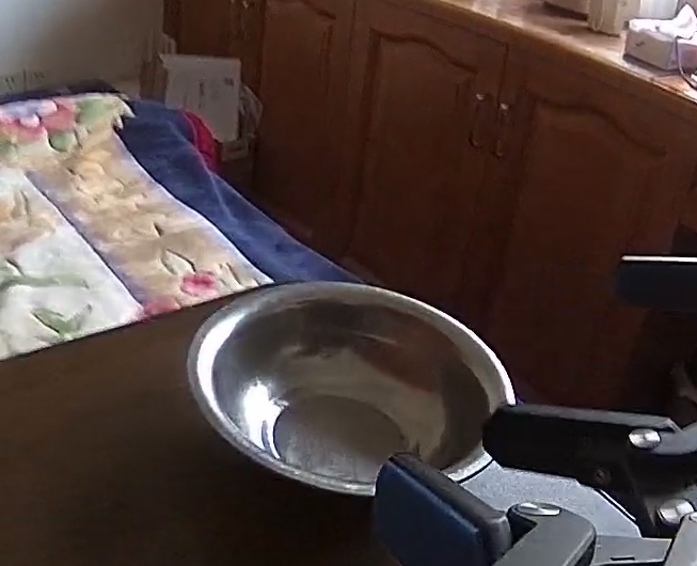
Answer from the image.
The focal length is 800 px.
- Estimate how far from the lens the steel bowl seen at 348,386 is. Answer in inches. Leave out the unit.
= 14.6
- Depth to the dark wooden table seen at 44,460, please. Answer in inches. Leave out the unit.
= 11.8
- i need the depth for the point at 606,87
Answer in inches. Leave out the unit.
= 47.3
